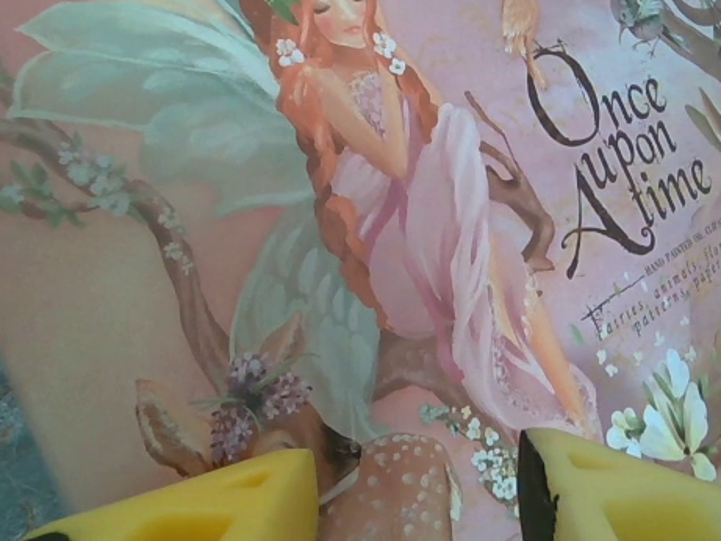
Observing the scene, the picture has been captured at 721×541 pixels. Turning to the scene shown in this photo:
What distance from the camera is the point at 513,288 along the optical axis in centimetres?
12.6

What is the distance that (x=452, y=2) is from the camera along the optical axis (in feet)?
0.445

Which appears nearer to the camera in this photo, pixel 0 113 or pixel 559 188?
pixel 0 113

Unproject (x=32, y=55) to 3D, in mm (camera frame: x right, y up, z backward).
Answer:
(-49, 32, -93)

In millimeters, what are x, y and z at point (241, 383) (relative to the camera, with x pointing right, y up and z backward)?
(-18, -17, -98)

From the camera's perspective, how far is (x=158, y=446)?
0.302ft

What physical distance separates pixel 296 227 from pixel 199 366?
2.7 centimetres

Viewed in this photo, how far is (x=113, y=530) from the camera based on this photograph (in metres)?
0.071

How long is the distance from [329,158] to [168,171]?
0.028 meters

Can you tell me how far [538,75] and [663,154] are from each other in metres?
0.044

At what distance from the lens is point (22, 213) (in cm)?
9.0

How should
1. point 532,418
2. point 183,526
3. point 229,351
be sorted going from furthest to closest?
point 532,418
point 229,351
point 183,526

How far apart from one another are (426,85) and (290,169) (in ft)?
0.127

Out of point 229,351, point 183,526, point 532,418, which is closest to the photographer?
point 183,526

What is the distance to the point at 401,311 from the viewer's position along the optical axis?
112 millimetres

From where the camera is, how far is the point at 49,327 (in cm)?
9.0

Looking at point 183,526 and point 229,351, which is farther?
point 229,351

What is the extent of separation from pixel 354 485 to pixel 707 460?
9.7 cm

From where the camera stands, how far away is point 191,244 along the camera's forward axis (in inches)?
3.85

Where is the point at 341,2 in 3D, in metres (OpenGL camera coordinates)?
(-0.004, 0.053, -0.119)

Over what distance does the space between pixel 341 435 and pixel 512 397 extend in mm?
37

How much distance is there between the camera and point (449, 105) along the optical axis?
0.421 feet

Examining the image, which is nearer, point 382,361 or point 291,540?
point 291,540
